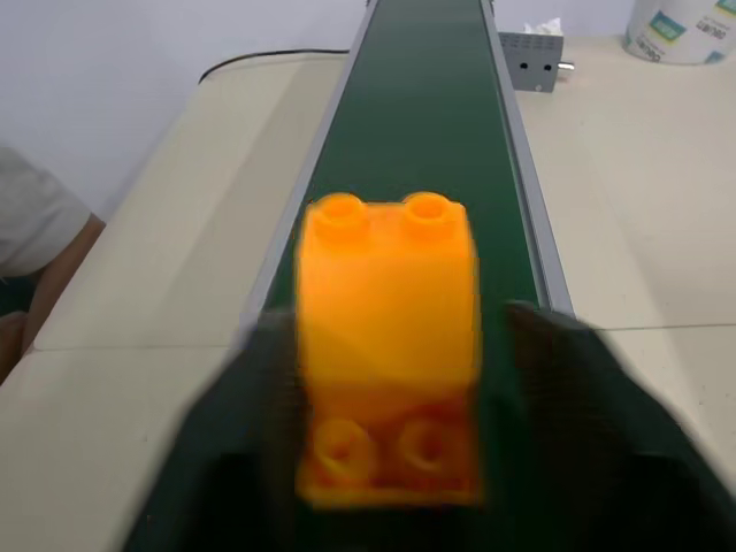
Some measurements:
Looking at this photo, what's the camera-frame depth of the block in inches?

It's roughly 4 in from the lens.

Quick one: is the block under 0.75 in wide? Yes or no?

No

